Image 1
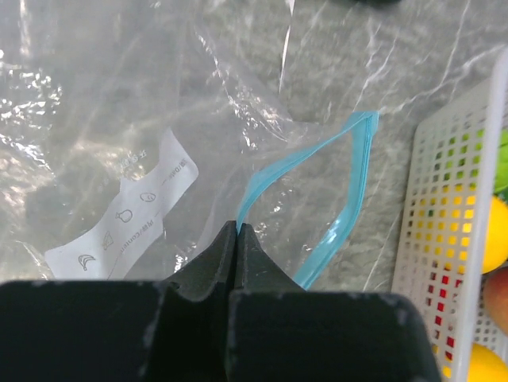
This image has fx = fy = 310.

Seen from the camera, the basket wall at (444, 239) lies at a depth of 24.7 centimetres.
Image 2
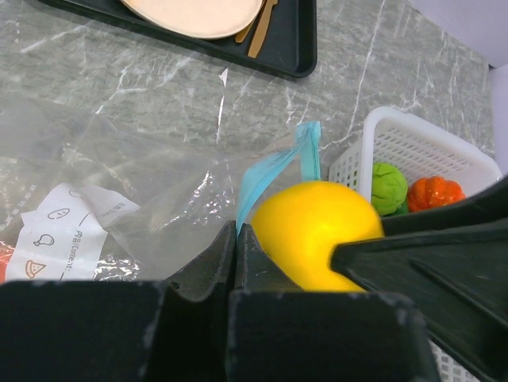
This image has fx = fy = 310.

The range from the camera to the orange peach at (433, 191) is 40.9 centimetres.
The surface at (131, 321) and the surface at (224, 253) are 7.2 centimetres apart.
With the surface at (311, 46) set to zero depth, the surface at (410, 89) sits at 12.1 centimetres.
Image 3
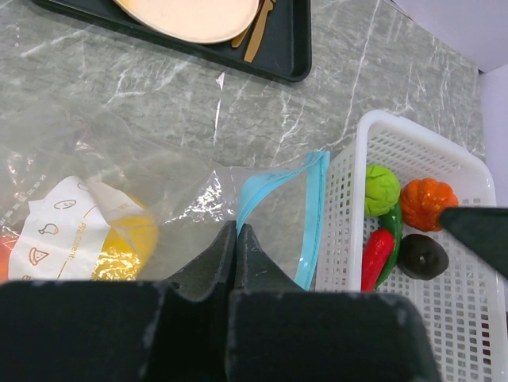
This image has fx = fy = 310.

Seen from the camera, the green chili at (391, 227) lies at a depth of 42.8 centimetres.
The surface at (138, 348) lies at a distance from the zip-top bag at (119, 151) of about 30.7 centimetres.
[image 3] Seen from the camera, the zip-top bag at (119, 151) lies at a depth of 30.7 centimetres.
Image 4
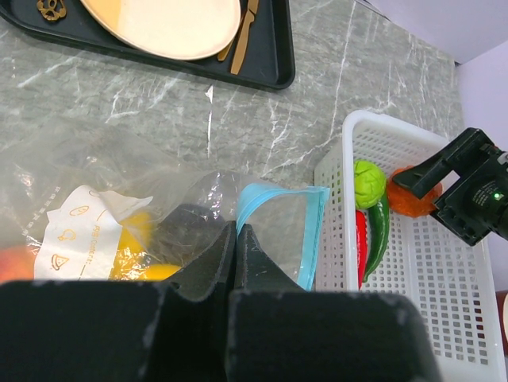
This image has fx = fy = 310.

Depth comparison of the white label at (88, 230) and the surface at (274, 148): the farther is the surface at (274, 148).
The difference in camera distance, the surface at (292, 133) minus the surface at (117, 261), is 18.0 centimetres.
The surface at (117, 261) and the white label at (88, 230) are 3.5 centimetres apart.
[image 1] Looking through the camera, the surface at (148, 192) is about 23.3 centimetres away.
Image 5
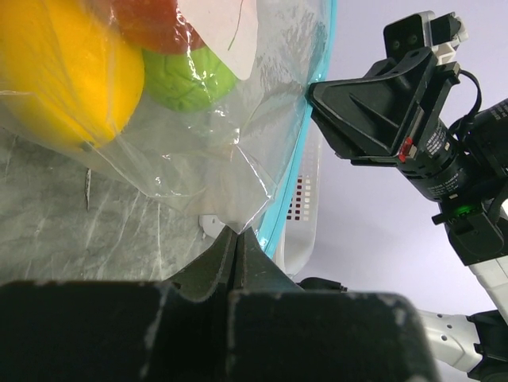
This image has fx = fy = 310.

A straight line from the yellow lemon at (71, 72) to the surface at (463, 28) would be 32.7 centimetres long.
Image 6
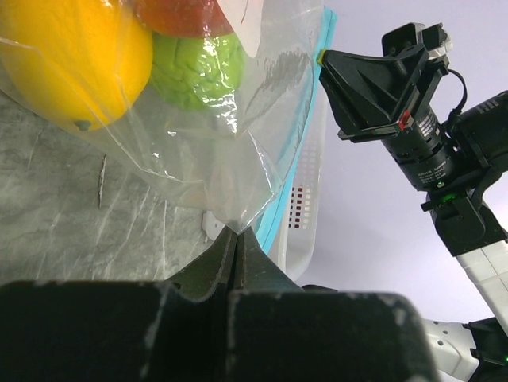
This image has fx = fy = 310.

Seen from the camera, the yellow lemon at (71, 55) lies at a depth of 12.4 centimetres.
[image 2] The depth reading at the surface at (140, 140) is 31.3 centimetres.
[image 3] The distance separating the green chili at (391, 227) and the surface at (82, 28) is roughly 43.8 centimetres.
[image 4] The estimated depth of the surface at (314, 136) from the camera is 46.3 centimetres.
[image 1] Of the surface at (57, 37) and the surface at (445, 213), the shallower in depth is the surface at (57, 37).
